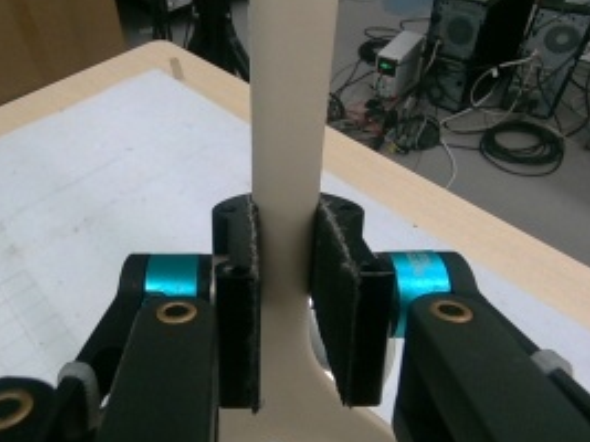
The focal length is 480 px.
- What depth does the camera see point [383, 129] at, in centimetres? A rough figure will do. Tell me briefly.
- Around 157 centimeters.
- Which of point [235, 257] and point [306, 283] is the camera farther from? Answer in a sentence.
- Point [306, 283] lies farther out.
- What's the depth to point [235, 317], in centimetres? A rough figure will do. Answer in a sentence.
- It's about 8 centimeters away.
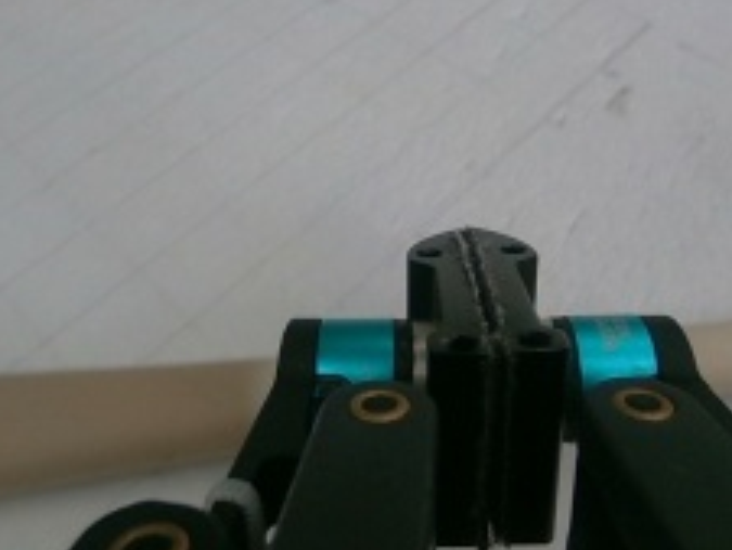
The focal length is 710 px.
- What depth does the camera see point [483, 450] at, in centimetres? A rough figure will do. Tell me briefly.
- Around 7 centimeters.
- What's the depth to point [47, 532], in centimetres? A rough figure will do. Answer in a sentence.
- It's about 13 centimeters away.
